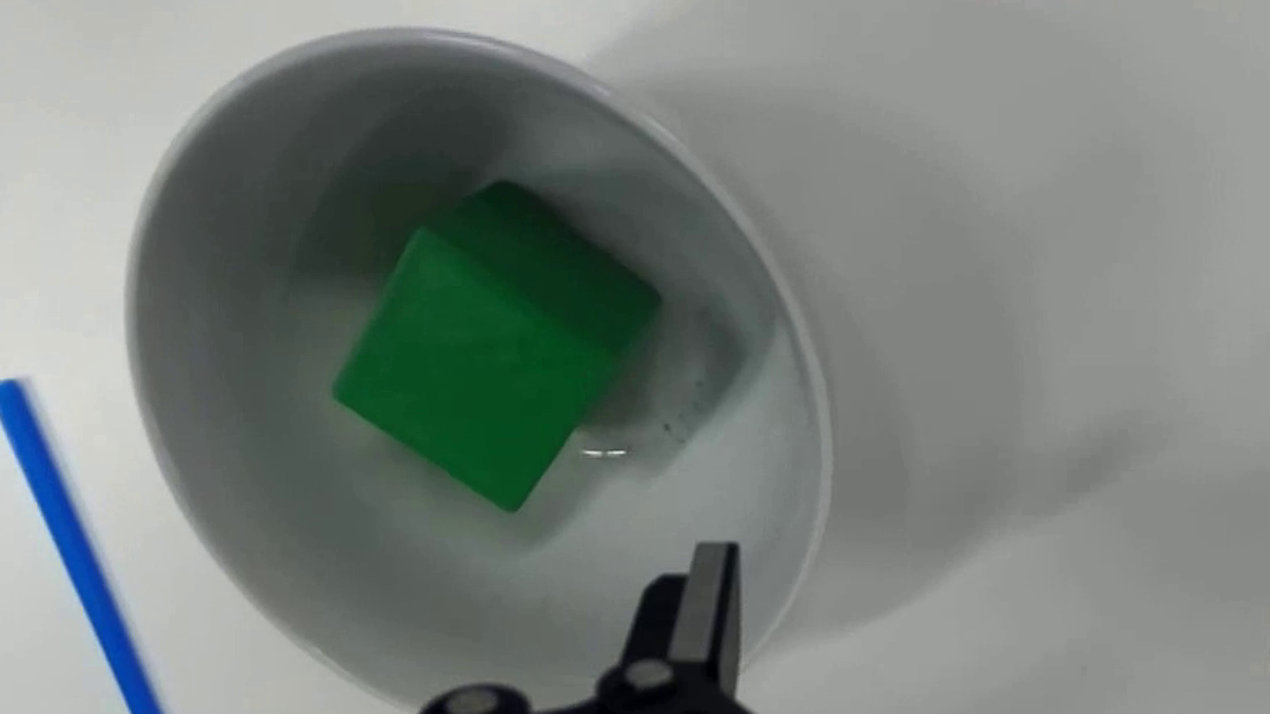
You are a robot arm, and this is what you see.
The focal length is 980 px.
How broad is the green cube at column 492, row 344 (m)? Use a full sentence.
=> The green cube at column 492, row 344 is roughly 0.053 m across.
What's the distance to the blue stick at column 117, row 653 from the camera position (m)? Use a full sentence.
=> Looking through the camera, the blue stick at column 117, row 653 is about 0.359 m away.
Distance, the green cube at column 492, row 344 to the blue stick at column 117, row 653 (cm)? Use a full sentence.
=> The direct distance between the green cube at column 492, row 344 and the blue stick at column 117, row 653 works out to 24.2 cm.
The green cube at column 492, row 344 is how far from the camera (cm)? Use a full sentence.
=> The z-distance from the camera to the green cube at column 492, row 344 is 22.4 cm.
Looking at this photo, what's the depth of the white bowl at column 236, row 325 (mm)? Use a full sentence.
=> In this image, the depth of the white bowl at column 236, row 325 is roughly 229 mm.
